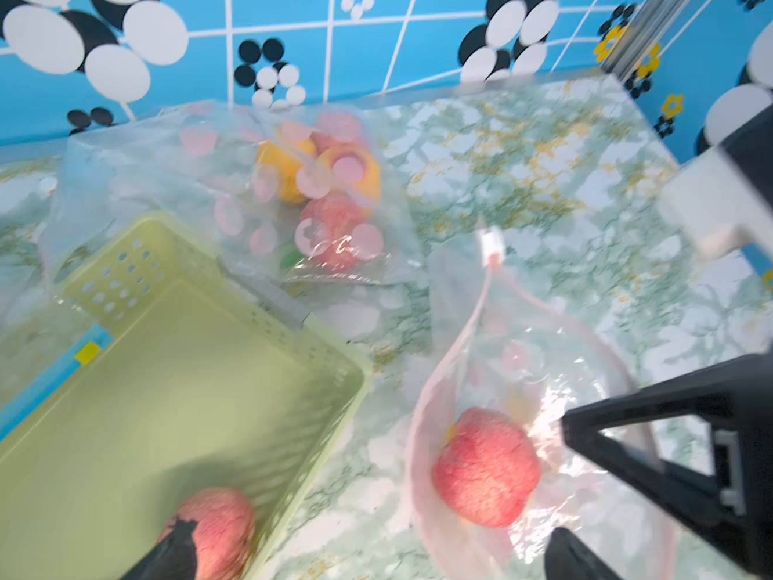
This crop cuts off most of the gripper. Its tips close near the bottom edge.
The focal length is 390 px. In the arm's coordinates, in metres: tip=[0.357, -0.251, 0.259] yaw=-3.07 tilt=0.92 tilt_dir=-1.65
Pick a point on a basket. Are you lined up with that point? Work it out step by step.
Basket: at (219, 395)
Spot straight below the gripper: (303, 530)
Offset right in the image ≈ -0.079 m
Offset up in the image ≈ 0.100 m
Image right, in the arm's axes = (cos(yaw), sin(yaw)) = (cos(-3.07), sin(-3.07)) = (-0.997, -0.072)
Image up, in the arm's axes = (-sin(yaw), cos(yaw)) = (0.072, -0.997)
Move = offset right × image right + offset up × image up = -0.079 × (-0.997, -0.072) + 0.100 × (0.072, -0.997) = (0.086, -0.094) m
New position = tip + move = (0.357, -0.251) + (0.086, -0.094) = (0.443, -0.345) m
Length of the move = √(0.086² + (-0.094)²) = 0.127 m
Lined up (within 0.02 m)? 0.127 ≥ 0.02, so no
